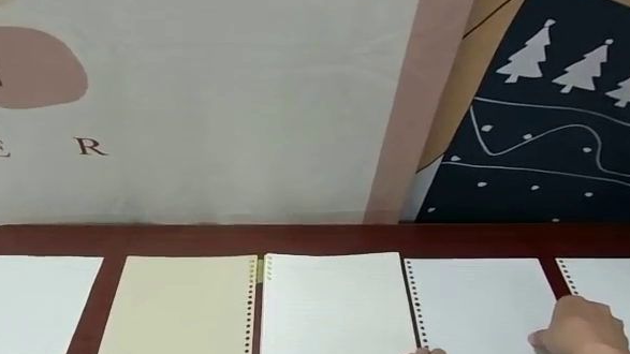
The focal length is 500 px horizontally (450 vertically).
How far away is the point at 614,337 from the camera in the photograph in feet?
1.523

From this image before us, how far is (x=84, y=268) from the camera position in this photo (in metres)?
0.646

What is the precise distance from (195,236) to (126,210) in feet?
0.365

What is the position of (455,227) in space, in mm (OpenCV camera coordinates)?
(206, 85, 756)

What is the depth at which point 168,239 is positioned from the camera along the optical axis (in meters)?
0.698

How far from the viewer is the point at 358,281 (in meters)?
0.642

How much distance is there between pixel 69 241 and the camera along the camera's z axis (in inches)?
27.18

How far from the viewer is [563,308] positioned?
52.0 cm

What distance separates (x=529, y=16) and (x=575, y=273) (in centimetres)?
35.3

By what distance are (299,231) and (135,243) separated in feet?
0.781

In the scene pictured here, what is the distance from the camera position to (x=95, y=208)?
706 millimetres

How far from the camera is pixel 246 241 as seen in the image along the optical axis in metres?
0.716

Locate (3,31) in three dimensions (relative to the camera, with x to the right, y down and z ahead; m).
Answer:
(-0.320, -0.164, 0.520)

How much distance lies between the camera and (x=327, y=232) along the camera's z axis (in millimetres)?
739

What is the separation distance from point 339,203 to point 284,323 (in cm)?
21.1

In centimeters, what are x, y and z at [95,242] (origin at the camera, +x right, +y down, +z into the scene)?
(-31.7, 10.3, 69.0)
